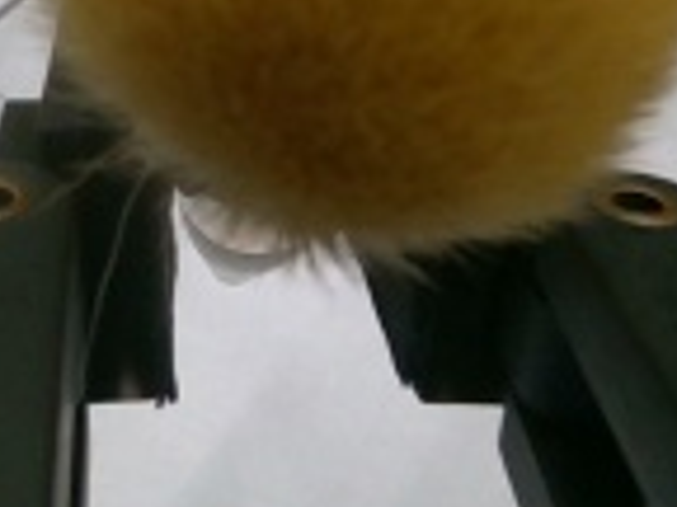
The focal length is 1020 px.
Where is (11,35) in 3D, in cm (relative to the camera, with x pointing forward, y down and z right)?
(20.6, -4.6, -6.9)

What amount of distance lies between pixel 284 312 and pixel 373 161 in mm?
209

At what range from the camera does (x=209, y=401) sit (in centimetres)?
26.2

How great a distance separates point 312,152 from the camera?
6.8 cm

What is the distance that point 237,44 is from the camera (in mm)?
64

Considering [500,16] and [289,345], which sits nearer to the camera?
[500,16]

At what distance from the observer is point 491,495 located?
0.267 m

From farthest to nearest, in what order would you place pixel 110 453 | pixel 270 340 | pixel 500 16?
pixel 270 340
pixel 110 453
pixel 500 16

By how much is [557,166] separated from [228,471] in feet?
0.646

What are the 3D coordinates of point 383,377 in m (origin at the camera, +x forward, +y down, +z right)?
(0.274, 0.032, 0.011)

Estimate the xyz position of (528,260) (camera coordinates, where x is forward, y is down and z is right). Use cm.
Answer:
(8.7, 0.0, 1.5)

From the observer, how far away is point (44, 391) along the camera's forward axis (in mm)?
61

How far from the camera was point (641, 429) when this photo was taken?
6.9cm

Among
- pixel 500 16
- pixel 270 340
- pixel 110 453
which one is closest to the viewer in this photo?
pixel 500 16

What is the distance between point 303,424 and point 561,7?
20.9 cm

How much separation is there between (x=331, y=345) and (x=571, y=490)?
0.628ft

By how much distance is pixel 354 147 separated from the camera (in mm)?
68

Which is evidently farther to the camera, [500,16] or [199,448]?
[199,448]

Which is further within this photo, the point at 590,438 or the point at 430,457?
the point at 430,457

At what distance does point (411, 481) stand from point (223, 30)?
8.41 inches

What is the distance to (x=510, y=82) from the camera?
67 mm

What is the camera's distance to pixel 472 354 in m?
0.097
